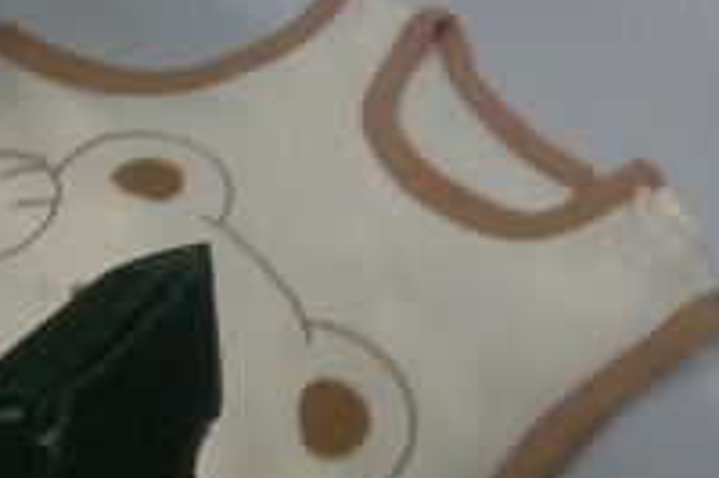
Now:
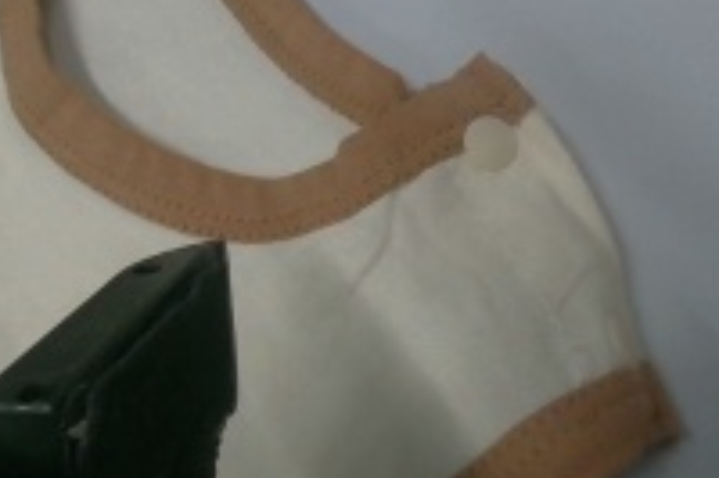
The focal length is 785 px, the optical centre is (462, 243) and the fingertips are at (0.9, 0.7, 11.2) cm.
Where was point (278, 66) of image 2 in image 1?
[524, 161]
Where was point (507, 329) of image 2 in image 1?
[664, 275]
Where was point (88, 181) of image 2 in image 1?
[435, 209]
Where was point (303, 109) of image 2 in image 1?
[543, 181]
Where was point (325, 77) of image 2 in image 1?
[551, 167]
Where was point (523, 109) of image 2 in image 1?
[660, 184]
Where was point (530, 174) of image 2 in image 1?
[665, 212]
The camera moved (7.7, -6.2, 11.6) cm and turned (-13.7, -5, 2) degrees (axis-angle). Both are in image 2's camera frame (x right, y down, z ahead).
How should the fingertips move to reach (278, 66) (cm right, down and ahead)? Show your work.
Match in image 1: (524, 161)
Lens distortion: small
Corrected for the turn = (524, 161) rotated by (13.7, 5, -2) degrees = (593, -43)
Parallax in x = 593 - 278 = 315 px
Pixels from centre = 593 - 462 = 131 px
Depth = (focal length * move right - pixels from centre * move ahead) / parallax = (785 * 7.7 - 131 * 11.6) / 315 = (6044.5 - 1519.6) / 315 = 4524.9 / 315 = 14.4 cm
Right of the camera = (x - centre x) * depth / focal length = (278 - 462) * 14.4 / 785 = -3.4 cm
Down from the camera = (y - centre y) * depth / focal length = (66 - 243) * 14.4 / 785 = -3.2 cm
From the fingertips = (right, down, depth) - fingertips = (-3.4, -3.2, 14.4) - (0.9, 0.7, 11.2) = (-4.3, -3.9, 3.2) cm
Would closing now pinch that exact spot? no
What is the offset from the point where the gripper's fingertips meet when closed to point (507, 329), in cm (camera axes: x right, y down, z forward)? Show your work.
Match in image 1: (664, 275)
Lens distortion: small
Corrected for the turn = (664, 275) rotated by (13.7, 5, -2) degrees = (742, 75)
Parallax in y = 75 - 329 = -254 px
Pixels from centre = 75 - 243 = -168 px
Depth = (focal length * move down - pixels from centre * move ahead) / parallax = (785 * (-6.2) - (-168) * 11.6) / (-254) = (-4867 - (-1948.8)) / (-254) = -2918.2 / (-254) = 11.5 cm
Right of the camera = (x - centre x) * depth / focal length = (507 - 462) * 11.5 / 785 = 0.7 cm
Down from the camera = (y - centre y) * depth / focal length = (329 - 243) * 11.5 / 785 = 1.3 cm
From the fingertips = (right, down, depth) - fingertips = (0.7, 1.3, 11.5) - (0.9, 0.7, 11.2) = (-0.2, 0.6, 0.3) cm
Would closing now pinch that exact spot? yes
